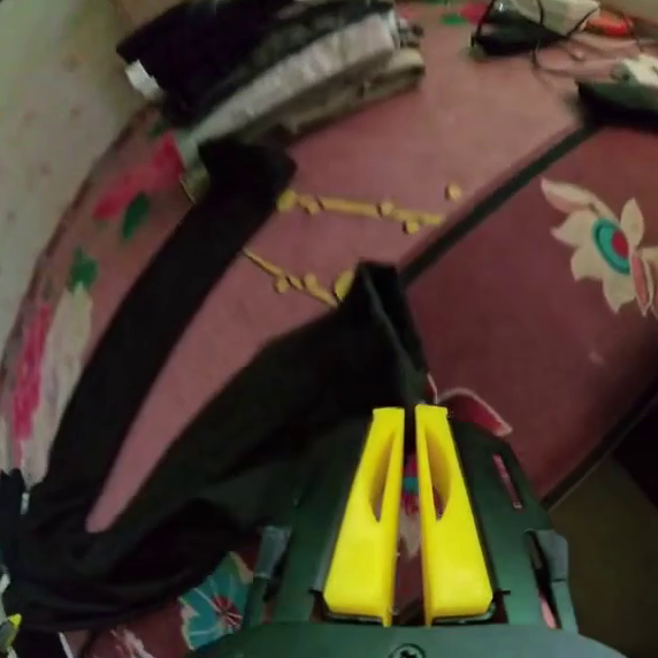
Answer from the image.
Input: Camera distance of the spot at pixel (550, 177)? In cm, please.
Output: Around 36.1 cm.
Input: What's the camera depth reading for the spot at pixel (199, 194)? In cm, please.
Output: Around 68.9 cm.
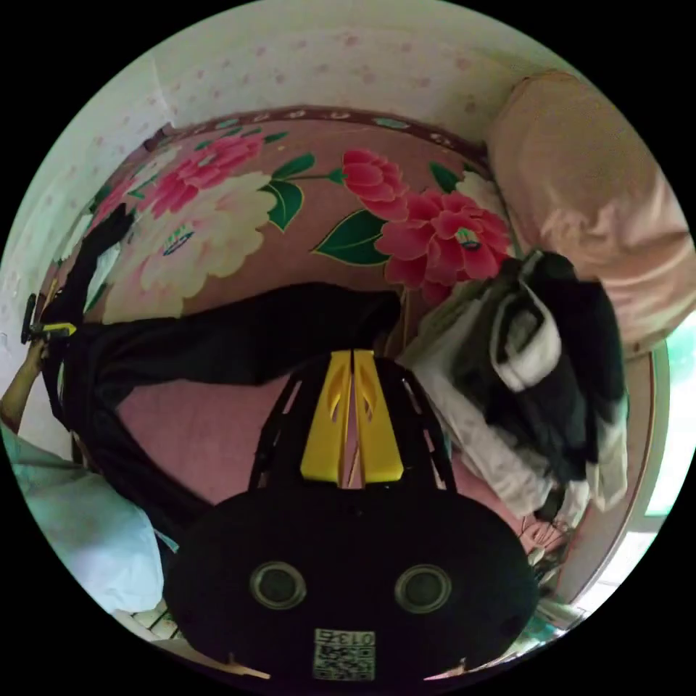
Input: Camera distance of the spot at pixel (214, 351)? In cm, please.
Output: Around 37.0 cm.
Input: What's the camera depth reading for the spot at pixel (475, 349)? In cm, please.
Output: Around 24.1 cm.
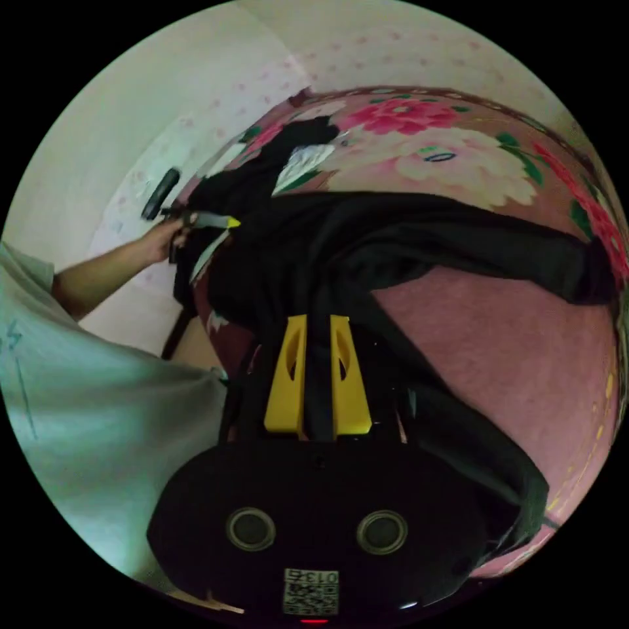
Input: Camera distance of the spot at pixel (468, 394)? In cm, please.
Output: Around 20.5 cm.
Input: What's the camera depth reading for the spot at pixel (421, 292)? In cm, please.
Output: Around 27.5 cm.
